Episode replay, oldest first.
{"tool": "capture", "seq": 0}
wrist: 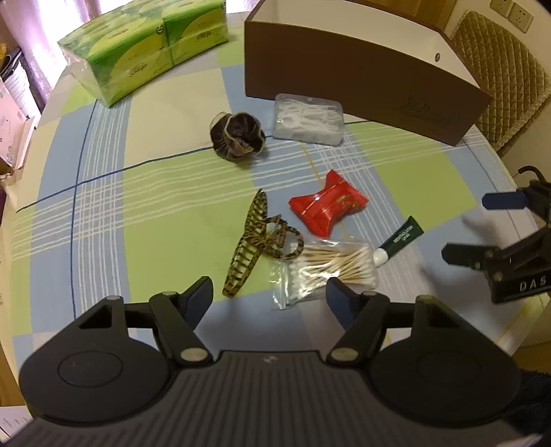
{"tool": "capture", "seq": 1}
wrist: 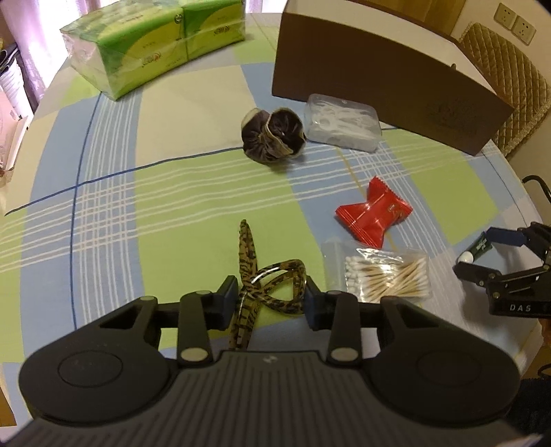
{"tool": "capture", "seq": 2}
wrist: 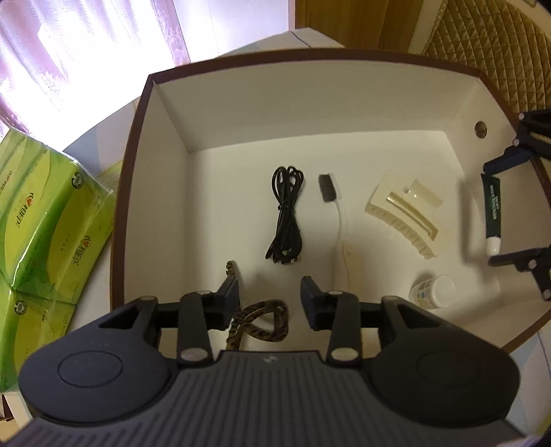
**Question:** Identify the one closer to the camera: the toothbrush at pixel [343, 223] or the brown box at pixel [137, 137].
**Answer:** brown box

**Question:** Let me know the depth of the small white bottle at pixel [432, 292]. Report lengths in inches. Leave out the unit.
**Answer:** 6.6

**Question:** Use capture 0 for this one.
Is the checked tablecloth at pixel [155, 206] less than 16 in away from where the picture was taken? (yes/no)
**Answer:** Yes.

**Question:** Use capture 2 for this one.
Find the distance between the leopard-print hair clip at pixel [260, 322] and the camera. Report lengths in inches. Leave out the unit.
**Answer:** 8.2

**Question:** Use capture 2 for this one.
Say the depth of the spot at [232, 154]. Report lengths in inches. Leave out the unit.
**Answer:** 10.7

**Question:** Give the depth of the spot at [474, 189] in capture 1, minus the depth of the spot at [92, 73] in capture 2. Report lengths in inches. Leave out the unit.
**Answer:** -20.8

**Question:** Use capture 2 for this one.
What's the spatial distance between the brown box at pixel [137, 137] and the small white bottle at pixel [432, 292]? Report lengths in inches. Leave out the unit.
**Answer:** 9.7

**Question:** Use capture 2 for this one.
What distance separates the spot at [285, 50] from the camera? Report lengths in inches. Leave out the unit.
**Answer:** 6.9

